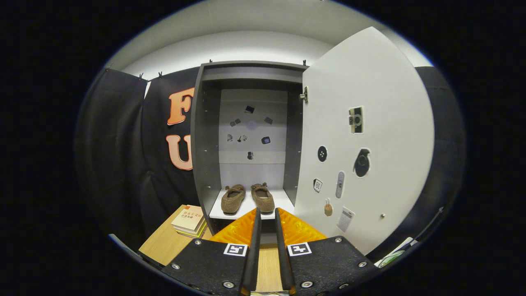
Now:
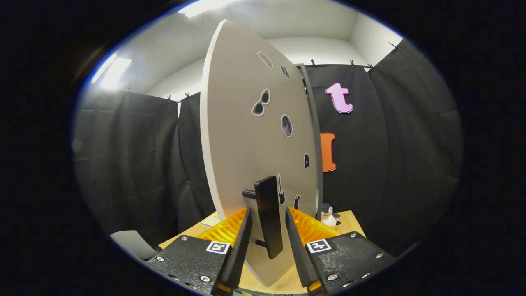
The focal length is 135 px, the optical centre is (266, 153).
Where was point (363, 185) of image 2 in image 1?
hidden
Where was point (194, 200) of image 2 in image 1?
[156, 195]
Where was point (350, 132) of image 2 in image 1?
hidden
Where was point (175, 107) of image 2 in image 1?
[143, 87]
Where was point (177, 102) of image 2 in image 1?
[147, 82]
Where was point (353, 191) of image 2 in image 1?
hidden
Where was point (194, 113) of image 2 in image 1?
[163, 94]
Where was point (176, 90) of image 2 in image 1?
[151, 68]
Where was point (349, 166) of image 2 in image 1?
hidden
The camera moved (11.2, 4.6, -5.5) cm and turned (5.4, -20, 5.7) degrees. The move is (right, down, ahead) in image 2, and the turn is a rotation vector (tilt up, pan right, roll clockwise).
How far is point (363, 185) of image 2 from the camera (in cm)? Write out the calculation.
In image 1: hidden, so can't triangulate
Depth by eye ≈ 78.7 cm
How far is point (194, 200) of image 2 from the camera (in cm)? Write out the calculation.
In image 1: (156, 195)
Lens distortion: too large to triangulate
Depth by eye ≈ 109.7 cm
